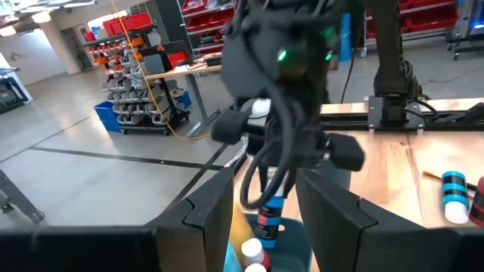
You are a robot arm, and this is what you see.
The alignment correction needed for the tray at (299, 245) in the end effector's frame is 7.3 cm to the right and 22.5 cm down.
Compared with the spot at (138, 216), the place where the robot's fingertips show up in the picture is higher.
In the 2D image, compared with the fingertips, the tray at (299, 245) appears lower.
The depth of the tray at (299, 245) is 37.0 cm.
